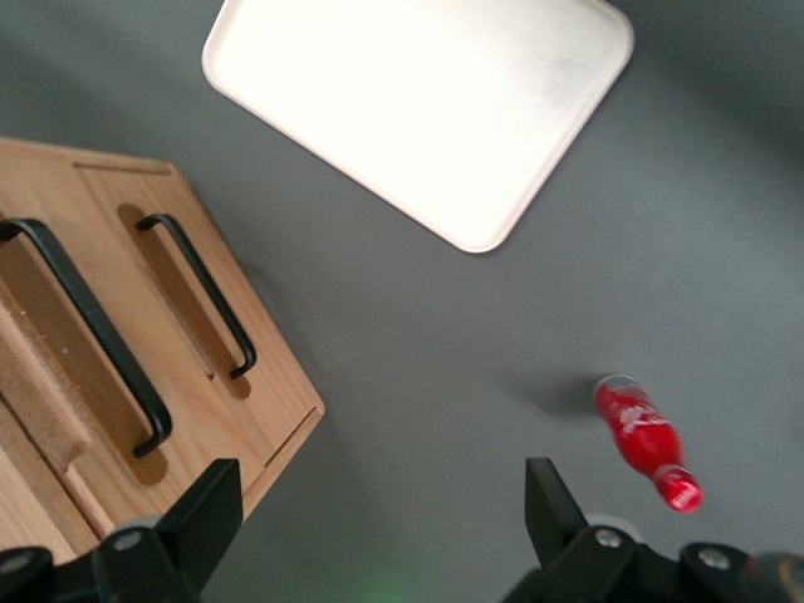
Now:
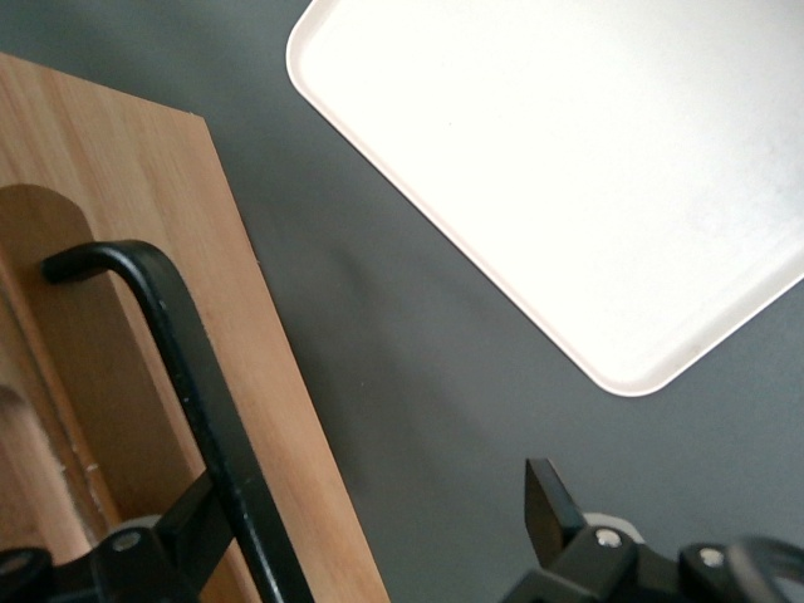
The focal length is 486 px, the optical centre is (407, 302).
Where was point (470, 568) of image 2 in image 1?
[411, 414]
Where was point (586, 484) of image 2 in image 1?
[474, 326]
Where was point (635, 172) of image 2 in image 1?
[452, 99]
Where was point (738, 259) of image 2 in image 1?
[530, 143]
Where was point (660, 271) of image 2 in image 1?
[484, 163]
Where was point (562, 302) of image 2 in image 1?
[426, 198]
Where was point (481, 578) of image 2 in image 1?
[420, 419]
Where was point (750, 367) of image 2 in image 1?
[557, 215]
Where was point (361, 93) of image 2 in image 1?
[261, 81]
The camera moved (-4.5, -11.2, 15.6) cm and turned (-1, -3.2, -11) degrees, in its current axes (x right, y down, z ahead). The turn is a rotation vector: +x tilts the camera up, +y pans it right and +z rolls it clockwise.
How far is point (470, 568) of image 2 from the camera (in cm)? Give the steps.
In image 1: (411, 414)
Lens distortion: small
Corrected for the turn = (411, 414) rotated by (1, 3.2, 11) degrees = (417, 407)
Parallax in y = 407 - 568 = -161 px
Pixels from centre = 407 - 302 = 105 px
Depth = (focal length · move down - pixels from centre · move ahead) / parallax = (486 · (-11.2) - 105 · 15.6) / (-161) = (-5443.2 - 1638) / (-161) = -7081.2 / (-161) = 44.0 cm
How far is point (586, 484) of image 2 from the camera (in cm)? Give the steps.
In image 1: (474, 326)
Lens distortion: small
Corrected for the turn = (474, 326) rotated by (1, 3.2, 11) degrees = (497, 333)
Parallax in y = 333 - 484 = -151 px
Pixels from centre = 333 - 302 = 31 px
Depth = (focal length · move down - pixels from centre · move ahead) / parallax = (486 · (-11.2) - 31 · 15.6) / (-151) = (-5443.2 - 483.6) / (-151) = -5926.8 / (-151) = 39.3 cm
